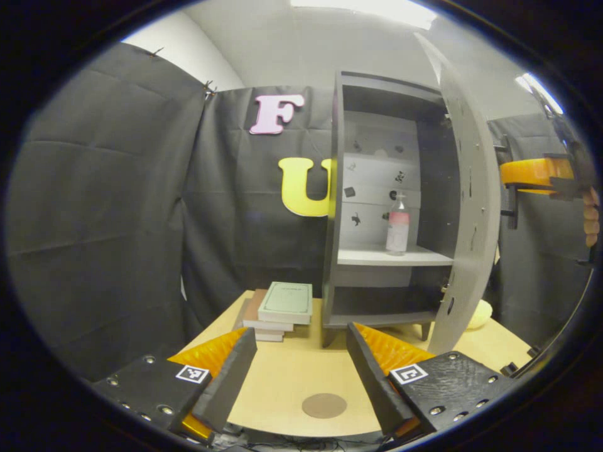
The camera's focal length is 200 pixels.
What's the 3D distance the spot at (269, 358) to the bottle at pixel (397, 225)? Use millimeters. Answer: Close to 586 mm.
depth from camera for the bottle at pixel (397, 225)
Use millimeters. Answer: Roughly 534 mm.
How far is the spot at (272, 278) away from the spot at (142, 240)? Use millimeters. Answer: It comes to 651 mm.
